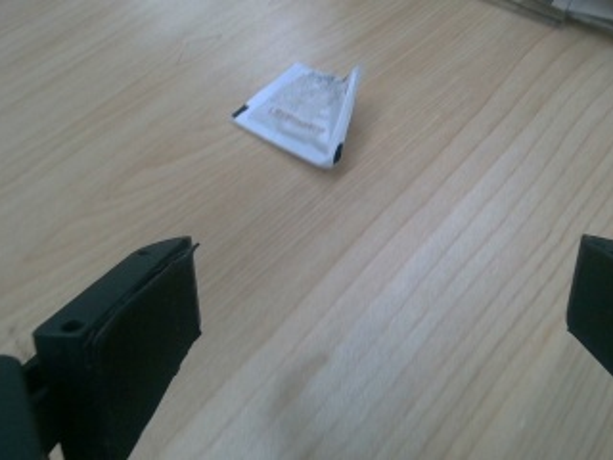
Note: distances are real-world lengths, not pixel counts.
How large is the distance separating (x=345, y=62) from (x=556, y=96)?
0.348 ft

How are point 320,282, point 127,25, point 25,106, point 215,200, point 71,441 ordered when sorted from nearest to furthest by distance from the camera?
point 71,441
point 320,282
point 215,200
point 25,106
point 127,25

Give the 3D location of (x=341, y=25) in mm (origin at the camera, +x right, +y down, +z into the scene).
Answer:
(21, -117, 236)

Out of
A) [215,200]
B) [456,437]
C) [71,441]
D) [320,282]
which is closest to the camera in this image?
[71,441]

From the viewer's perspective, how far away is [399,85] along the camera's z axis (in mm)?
206

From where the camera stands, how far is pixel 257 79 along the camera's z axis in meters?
0.22

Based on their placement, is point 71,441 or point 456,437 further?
point 456,437

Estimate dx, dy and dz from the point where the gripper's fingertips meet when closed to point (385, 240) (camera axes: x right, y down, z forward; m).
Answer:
(0.014, -0.003, 0.052)

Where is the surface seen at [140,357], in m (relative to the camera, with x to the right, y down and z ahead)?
(-0.028, 0.022, 0.073)

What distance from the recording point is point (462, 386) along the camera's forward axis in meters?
0.13

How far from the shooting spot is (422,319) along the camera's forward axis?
147mm

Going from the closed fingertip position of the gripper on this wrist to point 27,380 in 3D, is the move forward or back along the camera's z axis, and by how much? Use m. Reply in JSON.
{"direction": "back", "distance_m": 0.050}

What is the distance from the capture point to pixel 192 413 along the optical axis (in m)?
0.14

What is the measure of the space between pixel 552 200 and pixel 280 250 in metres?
0.11

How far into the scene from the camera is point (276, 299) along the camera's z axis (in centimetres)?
15.9

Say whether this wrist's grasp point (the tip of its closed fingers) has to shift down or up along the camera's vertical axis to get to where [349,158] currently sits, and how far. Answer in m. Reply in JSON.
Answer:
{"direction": "up", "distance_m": 0.040}

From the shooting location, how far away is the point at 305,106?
0.20 m

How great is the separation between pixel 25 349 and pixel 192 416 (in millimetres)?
73

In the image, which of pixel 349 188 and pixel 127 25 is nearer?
pixel 349 188

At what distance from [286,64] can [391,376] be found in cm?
17.0

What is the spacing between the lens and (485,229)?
0.16 meters

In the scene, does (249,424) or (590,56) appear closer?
(249,424)

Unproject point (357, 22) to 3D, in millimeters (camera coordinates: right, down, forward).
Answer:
(29, -119, 236)

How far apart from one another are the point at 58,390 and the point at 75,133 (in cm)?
19.4

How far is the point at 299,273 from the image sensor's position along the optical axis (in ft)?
0.54

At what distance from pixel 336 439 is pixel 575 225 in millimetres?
120

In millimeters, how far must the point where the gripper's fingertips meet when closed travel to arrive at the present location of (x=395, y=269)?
49
